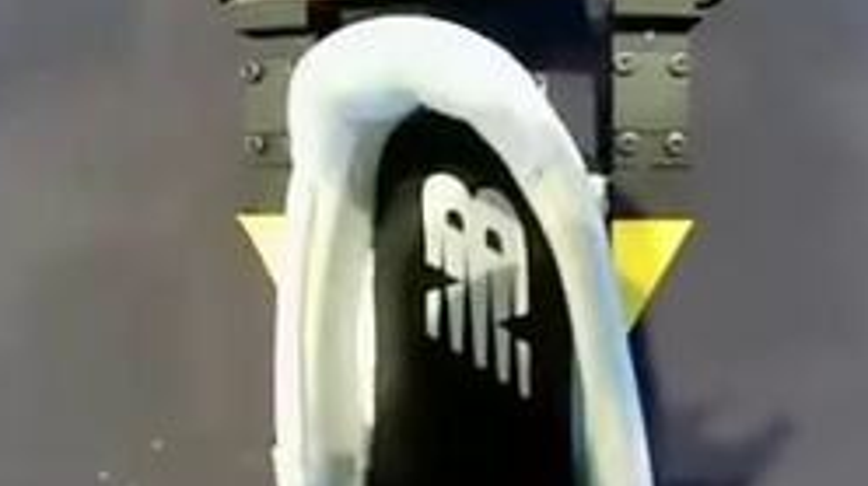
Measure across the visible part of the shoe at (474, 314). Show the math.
Real span ≈ 7.1 cm
Opposite edges: (276, 338), (617, 298)
Apparent span = √((617 - 276)² + (338 - 298)²) = 343 px
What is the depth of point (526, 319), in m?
0.191
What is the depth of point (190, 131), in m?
0.240
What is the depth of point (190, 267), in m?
0.232
